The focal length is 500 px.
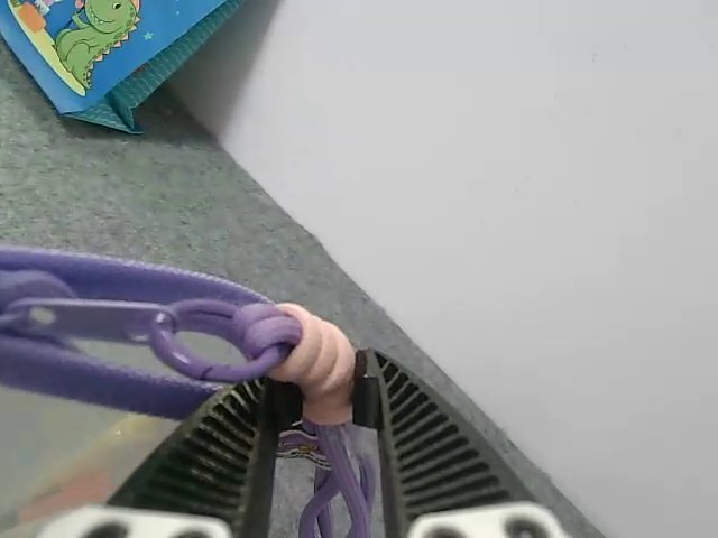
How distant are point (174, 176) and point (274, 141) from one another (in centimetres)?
13.0

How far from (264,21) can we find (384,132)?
0.636 feet

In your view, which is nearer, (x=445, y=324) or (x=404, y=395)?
(x=404, y=395)

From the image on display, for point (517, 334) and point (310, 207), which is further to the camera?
point (310, 207)

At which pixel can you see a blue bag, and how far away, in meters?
(102, 46), 0.532 meters

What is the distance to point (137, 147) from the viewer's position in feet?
1.801

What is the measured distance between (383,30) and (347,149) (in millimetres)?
127

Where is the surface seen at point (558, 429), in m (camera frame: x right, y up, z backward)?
(0.201, -0.171, -0.542)

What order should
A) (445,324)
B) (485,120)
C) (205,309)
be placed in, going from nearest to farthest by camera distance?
(205,309) → (485,120) → (445,324)

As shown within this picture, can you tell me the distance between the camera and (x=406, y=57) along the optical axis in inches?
19.96

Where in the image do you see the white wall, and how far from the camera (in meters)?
(539, 202), 0.485 meters

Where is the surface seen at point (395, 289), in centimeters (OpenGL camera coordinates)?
(3.0, -2.3, -59.2)

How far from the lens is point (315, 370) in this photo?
0.368 ft

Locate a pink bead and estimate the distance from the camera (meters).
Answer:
[320, 359], 0.112 meters

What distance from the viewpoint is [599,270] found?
0.475 meters

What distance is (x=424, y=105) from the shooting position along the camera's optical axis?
51.4cm

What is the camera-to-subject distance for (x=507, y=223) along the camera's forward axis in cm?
50.6

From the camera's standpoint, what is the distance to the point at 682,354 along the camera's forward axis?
1.508ft

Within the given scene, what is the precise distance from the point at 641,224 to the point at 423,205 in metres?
0.208

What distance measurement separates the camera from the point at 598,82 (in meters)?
0.430
